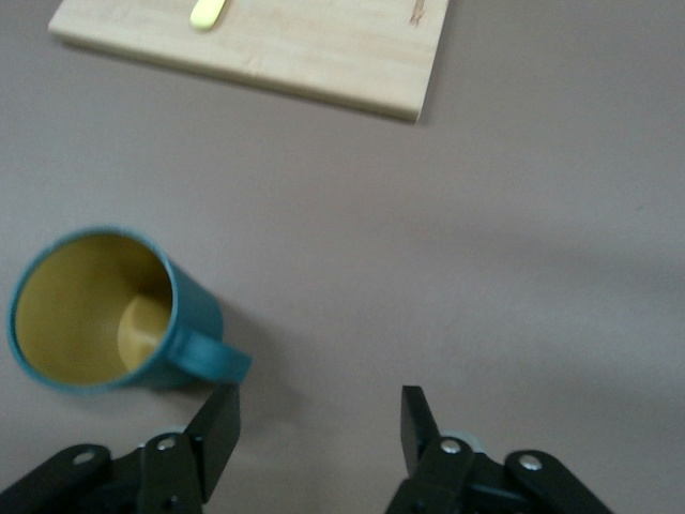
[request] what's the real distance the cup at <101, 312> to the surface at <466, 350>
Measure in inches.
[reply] 9.6 in
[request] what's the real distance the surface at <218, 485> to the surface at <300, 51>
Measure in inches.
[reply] 13.1 in
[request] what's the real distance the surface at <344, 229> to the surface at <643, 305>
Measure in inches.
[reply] 8.9 in
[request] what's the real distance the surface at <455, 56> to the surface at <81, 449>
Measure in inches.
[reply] 15.2 in
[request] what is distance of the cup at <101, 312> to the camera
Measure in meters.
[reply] 0.264 m
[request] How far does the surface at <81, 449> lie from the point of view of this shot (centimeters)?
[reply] 10.8 cm
